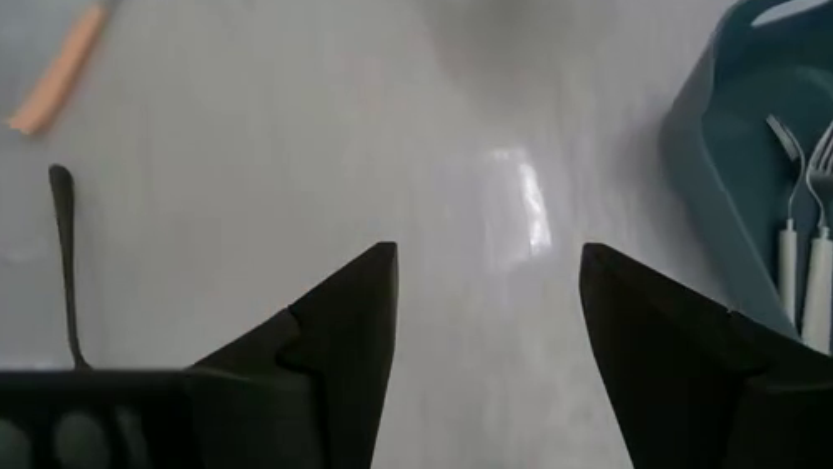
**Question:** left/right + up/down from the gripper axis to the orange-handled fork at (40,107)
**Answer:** Shift 11.8 in left and 1.4 in down.

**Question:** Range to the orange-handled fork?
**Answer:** Estimated at 15.2 in.

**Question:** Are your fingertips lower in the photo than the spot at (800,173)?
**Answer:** Yes.

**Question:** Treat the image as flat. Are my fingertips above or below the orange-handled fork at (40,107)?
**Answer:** The fingertips appear below the orange-handled fork at (40,107) in the image.

